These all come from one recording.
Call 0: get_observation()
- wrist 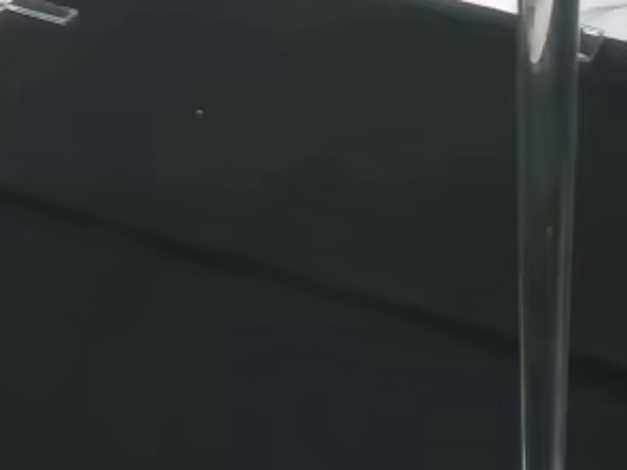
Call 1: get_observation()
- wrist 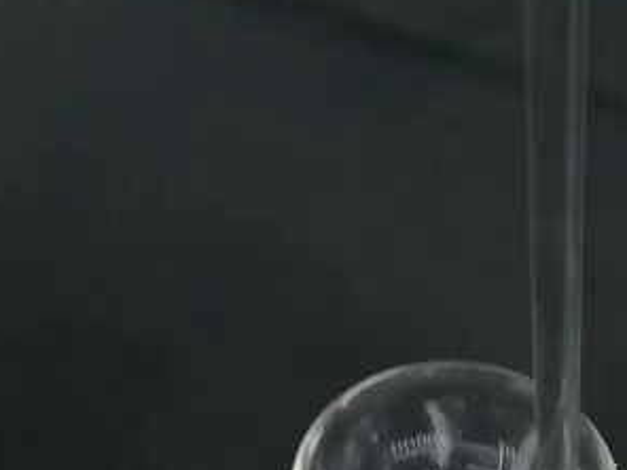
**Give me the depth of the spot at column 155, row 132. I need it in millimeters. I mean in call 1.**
494 mm

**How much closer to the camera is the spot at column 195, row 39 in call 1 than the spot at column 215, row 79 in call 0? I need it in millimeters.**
246 mm

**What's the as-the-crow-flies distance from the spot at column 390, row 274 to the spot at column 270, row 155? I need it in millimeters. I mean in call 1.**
76 mm

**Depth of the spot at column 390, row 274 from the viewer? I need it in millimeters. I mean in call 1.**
436 mm

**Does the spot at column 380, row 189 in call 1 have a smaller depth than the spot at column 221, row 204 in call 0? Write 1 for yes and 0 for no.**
1

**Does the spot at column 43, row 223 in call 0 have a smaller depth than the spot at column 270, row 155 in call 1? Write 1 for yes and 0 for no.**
0

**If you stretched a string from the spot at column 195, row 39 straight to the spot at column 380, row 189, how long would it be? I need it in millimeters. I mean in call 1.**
119 mm

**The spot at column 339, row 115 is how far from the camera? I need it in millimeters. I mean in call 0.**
761 mm

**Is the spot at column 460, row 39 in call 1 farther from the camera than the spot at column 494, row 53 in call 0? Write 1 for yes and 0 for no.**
0

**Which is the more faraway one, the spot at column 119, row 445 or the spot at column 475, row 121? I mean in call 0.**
the spot at column 475, row 121

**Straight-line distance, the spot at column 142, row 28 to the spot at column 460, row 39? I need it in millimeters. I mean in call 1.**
132 mm

